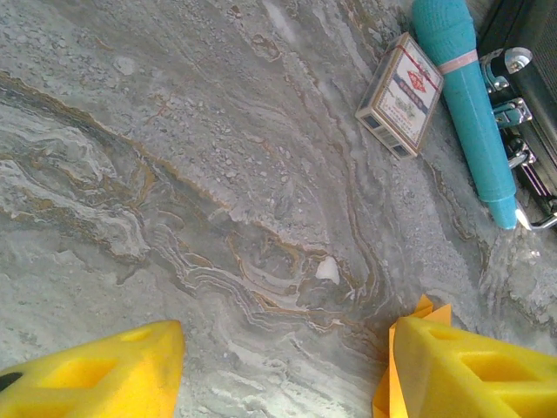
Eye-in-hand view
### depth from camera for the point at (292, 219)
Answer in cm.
It's 23.1 cm away.

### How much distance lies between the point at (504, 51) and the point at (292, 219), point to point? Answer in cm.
~25.2 cm

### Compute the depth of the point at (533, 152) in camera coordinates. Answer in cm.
Close to 34.4 cm.

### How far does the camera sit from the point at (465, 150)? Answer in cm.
Somewhere near 33.0 cm.

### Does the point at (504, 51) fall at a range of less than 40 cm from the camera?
yes

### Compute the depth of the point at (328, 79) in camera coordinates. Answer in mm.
259 mm.

